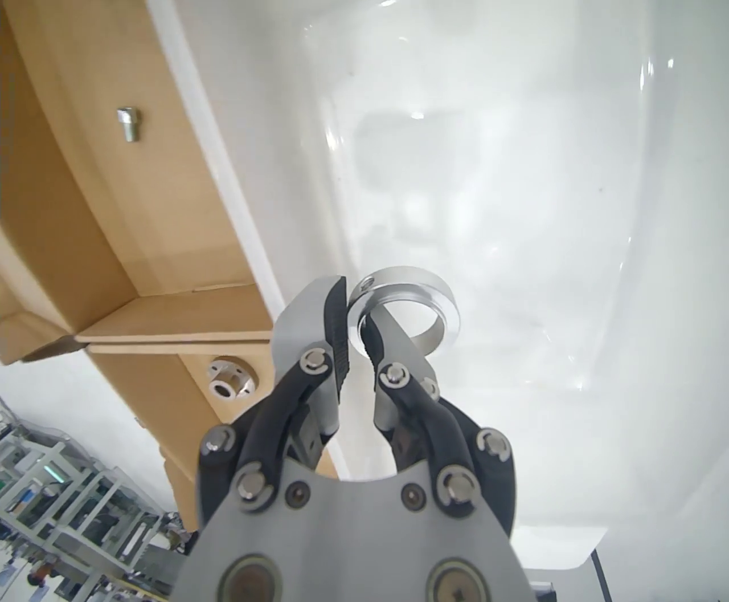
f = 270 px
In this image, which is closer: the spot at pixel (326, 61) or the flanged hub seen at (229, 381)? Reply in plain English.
Comparing the spot at pixel (326, 61) with the flanged hub seen at (229, 381), the nearer to the camera is the spot at pixel (326, 61).
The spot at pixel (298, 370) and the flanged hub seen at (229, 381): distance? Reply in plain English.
Measured in 3D, the distance from the spot at pixel (298, 370) to the flanged hub seen at (229, 381) is 22.5 centimeters.
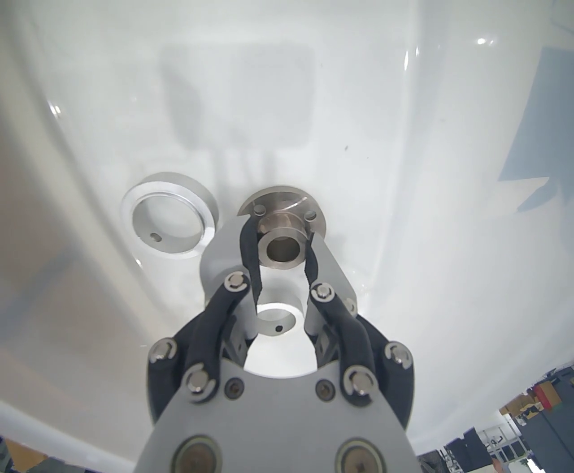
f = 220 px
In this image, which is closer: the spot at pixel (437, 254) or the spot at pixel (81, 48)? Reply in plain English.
Comparing the spot at pixel (437, 254) with the spot at pixel (81, 48), the nearer to the camera is the spot at pixel (81, 48).
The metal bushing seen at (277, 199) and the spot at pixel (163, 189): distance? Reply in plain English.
Measured in 3D, the distance from the metal bushing seen at (277, 199) to the spot at pixel (163, 189) is 6.1 centimeters.
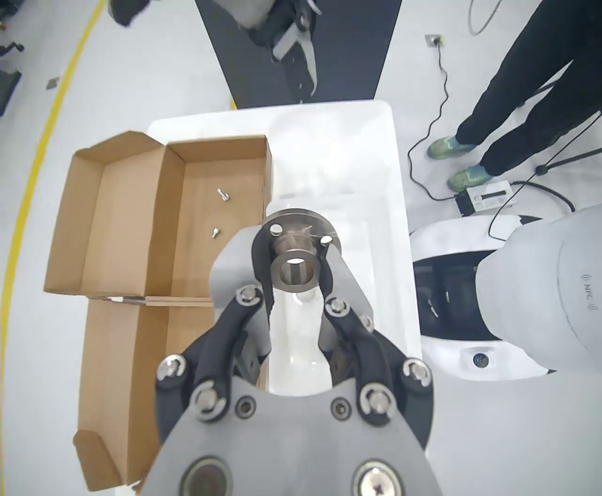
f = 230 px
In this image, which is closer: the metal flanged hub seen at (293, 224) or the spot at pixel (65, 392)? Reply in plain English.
Comparing the metal flanged hub seen at (293, 224) with the spot at pixel (65, 392), the nearer to the camera is the metal flanged hub seen at (293, 224).
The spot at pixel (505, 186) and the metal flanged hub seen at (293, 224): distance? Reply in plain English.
Measured in 3D, the distance from the spot at pixel (505, 186) to the metal flanged hub seen at (293, 224) is 146.3 centimeters.
